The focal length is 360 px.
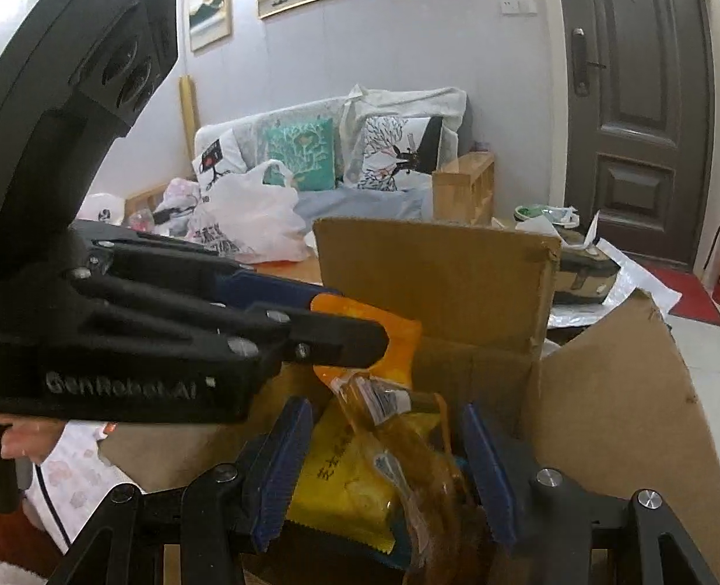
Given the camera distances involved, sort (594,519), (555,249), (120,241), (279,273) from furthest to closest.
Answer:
(279,273), (555,249), (120,241), (594,519)

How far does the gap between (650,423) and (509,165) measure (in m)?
1.727

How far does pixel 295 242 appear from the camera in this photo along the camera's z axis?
0.628 meters

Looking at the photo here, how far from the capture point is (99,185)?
1.670 metres

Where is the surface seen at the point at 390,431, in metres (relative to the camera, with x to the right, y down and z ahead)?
(0.014, 0.064, 0.158)

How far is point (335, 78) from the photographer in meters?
1.693

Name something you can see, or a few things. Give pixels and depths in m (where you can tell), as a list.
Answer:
- orange snack wrapper [396,339]
- yellow printed snack packet [344,490]: 0.161 m
- clear amber plastic snack bag [437,502]
- open brown cardboard box [606,409]: 0.106 m
- white plastic carrier bag [256,216]: 0.595 m
- wooden table [291,269]: 0.619 m

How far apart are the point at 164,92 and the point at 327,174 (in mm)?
1470

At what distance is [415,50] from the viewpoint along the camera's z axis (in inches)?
57.71

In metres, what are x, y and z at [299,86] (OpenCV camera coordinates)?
(-0.355, -1.174, 1.788)

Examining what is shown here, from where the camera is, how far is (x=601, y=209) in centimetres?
160.8

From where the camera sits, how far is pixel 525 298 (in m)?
0.166

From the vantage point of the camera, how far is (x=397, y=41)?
147.6 cm

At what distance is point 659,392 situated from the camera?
8.7 centimetres

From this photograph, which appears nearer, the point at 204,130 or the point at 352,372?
the point at 352,372

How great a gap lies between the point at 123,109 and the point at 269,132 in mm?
1942

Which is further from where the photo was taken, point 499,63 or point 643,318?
point 499,63

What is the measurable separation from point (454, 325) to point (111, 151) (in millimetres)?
2366
